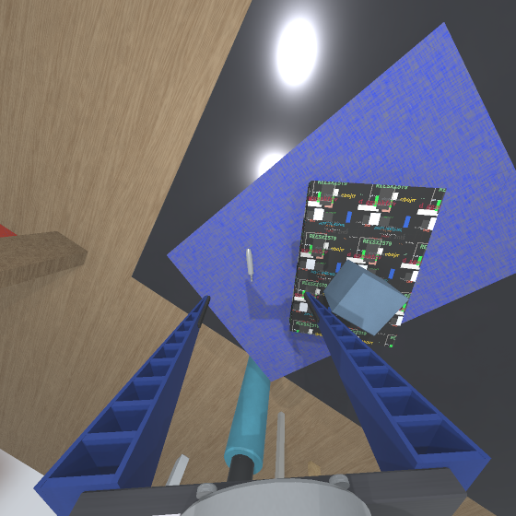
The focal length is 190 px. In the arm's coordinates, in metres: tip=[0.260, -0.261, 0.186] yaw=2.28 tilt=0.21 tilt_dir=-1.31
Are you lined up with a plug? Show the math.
Plug: pixel (250, 263)
Going straight down, the gripper lands at: (270, 256)
Error right in the picture ≈ -0.031 m
Error up in the picture ≈ -0.009 m
Picture right, in the arm's axes = (cos(yaw), sin(yaw)) = (cos(2.28), sin(2.28)) = (-0.651, 0.759)
Picture up, in the arm's axes = (-sin(yaw), cos(yaw)) = (-0.759, -0.651)
Move = error right × picture right + error up × picture up = -0.031 × (-0.651, 0.759) + (-0.009) × (-0.759, -0.651) = (0.027, -0.018) m
Goal = tip + move = (0.260, -0.261) + (0.027, -0.018) = (0.287, -0.279) m
Distance to move = √(0.027² + (-0.018)²) = 0.032 m
Lined up (within 0.02 m)? 0.032 ≥ 0.02, so no
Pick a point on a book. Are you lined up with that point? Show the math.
Book: pixel (364, 239)
Going straight down, the gripper lands at: (270, 256)
Error right in the picture ≈ 0.125 m
Error up in the picture ≈ 0.035 m
Picture right, in the arm's axes = (cos(yaw), sin(yaw)) = (cos(2.28), sin(2.28)) = (-0.651, 0.759)
Picture up, in the arm's axes = (-sin(yaw), cos(yaw)) = (-0.759, -0.651)
Move = error right × picture right + error up × picture up = 0.125 × (-0.651, 0.759) + 0.035 × (-0.759, -0.651) = (-0.108, 0.072) m
Goal = tip + move = (0.260, -0.261) + (-0.108, 0.072) = (0.152, -0.189) m
Distance to move = √((-0.108)² + 0.072²) = 0.130 m
Lined up (within 0.02 m)? 0.130 ≥ 0.02, so no
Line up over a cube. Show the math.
Cube: pixel (363, 298)
Going straight down, the gripper lands at: (270, 256)
Error right in the picture ≈ 0.111 m
Error up in the picture ≈ -0.020 m
Picture right, in the arm's axes = (cos(yaw), sin(yaw)) = (cos(2.28), sin(2.28)) = (-0.651, 0.759)
Picture up, in the arm's axes = (-sin(yaw), cos(yaw)) = (-0.759, -0.651)
Move = error right × picture right + error up × picture up = 0.111 × (-0.651, 0.759) + (-0.020) × (-0.759, -0.651) = (-0.057, 0.097) m
Goal = tip + move = (0.260, -0.261) + (-0.057, 0.097) = (0.203, -0.164) m
Distance to move = √((-0.057)² + 0.097²) = 0.113 m
Lined up to begin with (within 0.02 m)? 0.113 ≥ 0.02, so no
